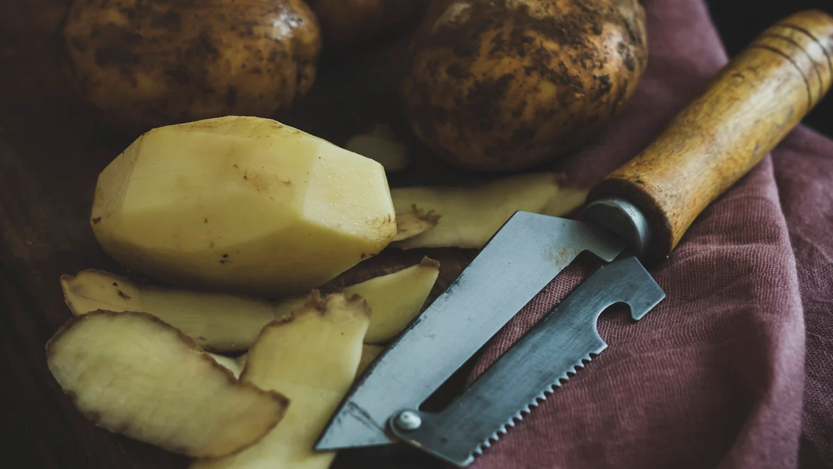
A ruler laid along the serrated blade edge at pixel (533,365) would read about 7.7 centimetres.
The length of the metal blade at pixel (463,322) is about 9.9 centimetres.
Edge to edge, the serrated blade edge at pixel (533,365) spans 1.6 centimetres.
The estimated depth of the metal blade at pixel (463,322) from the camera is 29.1 centimetres.
